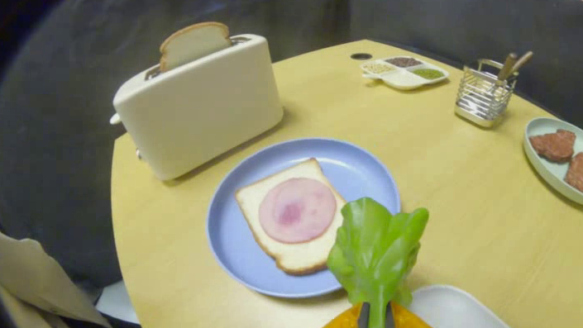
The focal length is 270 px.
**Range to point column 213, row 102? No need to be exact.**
34 centimetres.

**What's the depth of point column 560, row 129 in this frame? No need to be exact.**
29 centimetres.

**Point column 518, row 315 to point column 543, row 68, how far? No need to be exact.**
59 centimetres.

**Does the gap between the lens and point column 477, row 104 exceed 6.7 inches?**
Yes.

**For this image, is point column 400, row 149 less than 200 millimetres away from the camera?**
No.

